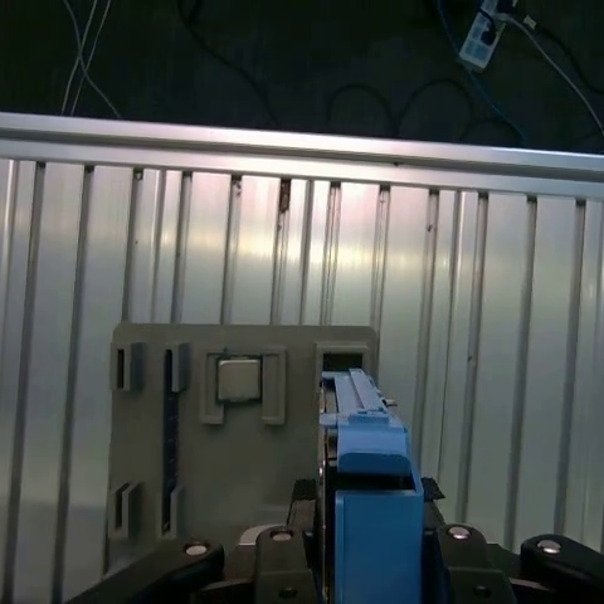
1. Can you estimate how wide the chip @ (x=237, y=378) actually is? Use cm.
3.2 centimeters.
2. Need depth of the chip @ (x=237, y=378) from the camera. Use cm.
38.1 centimeters.
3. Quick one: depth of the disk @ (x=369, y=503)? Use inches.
4.6 inches.
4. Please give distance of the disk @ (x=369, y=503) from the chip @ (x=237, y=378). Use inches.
10.8 inches.
